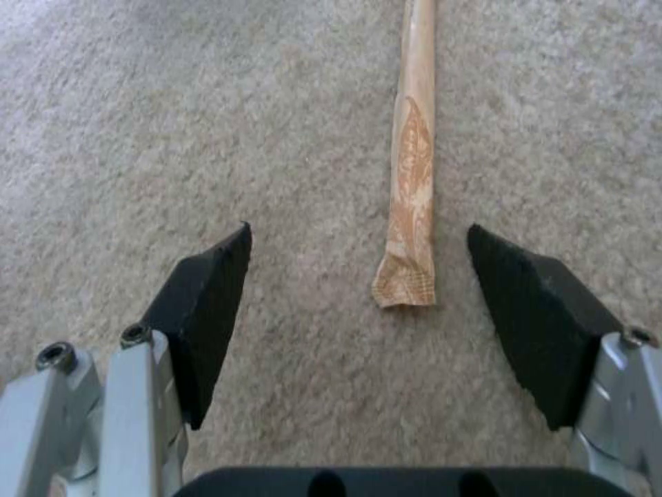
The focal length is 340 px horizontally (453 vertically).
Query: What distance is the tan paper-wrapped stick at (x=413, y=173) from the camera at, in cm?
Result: approx. 12.4 cm
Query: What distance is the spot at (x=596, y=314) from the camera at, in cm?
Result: approx. 8.3 cm
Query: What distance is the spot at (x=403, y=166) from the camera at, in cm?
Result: approx. 12.8 cm
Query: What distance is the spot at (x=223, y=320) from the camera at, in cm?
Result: approx. 11.1 cm
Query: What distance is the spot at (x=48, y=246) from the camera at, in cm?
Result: approx. 18.2 cm
